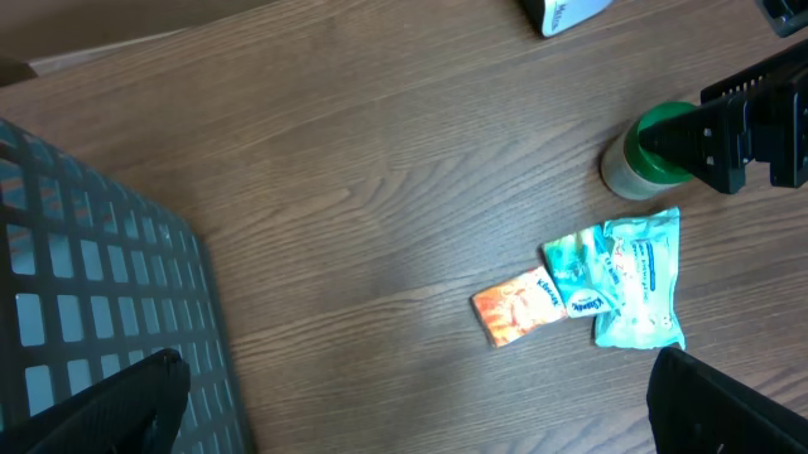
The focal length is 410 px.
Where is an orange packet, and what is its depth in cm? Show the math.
Pixel: (520, 304)
Opposite edges: (483, 323), (555, 290)
Span in the image = √((555 - 483)² + (323 - 290)²) = 79 px
True span ≈ 7.2 cm
Distance = focal length · true span / span in the image = 410 · 7.2 / 79 = 37.4 cm
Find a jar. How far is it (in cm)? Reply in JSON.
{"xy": [638, 172], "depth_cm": 35.3}
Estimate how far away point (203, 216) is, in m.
0.452
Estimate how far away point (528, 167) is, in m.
0.427
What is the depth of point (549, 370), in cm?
39.1
